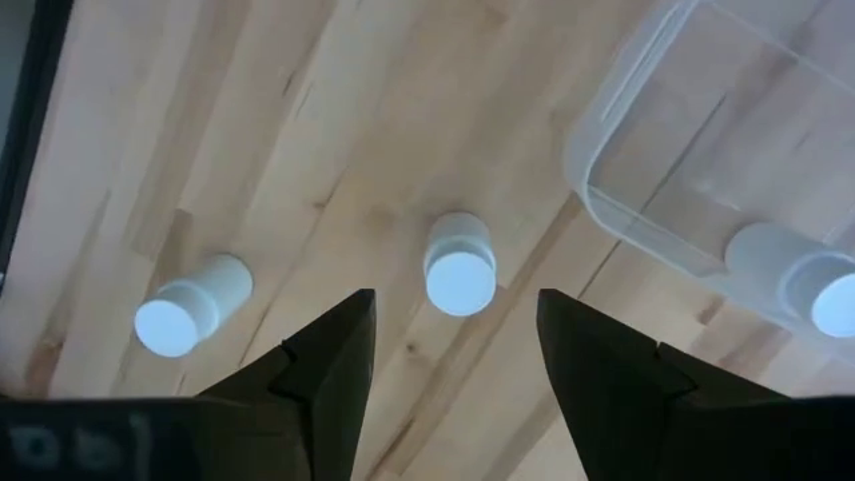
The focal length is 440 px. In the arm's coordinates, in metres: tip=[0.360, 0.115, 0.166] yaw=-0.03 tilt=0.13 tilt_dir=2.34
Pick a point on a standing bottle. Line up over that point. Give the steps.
Standing bottle: at (461, 265)
Going straight down, the gripper lands at: (466, 195)
Error right in the picture ≈ -0.002 m
Error up in the picture ≈ -0.023 m
Picture right, in the arm's axes = (cos(yaw), sin(yaw)) = (cos(-0.03), sin(-0.03)) = (1.000, -0.030)
Picture up, in the arm's axes = (-sin(yaw), cos(yaw)) = (0.030, 1.000)
Move = error right * picture right + error up * picture up = -0.002 * (1.000, -0.030) + (-0.023) * (0.030, 1.000) = (-0.003, -0.023) m
Target = tip + move = (0.360, 0.115) + (-0.003, -0.023) = (0.357, 0.092) m
Length of the move = sqrt((-0.003)^2 + (-0.023)^2) = 0.023 m
Lined up to begin with (within 0.02 m)? 0.023 >= 0.02, so no
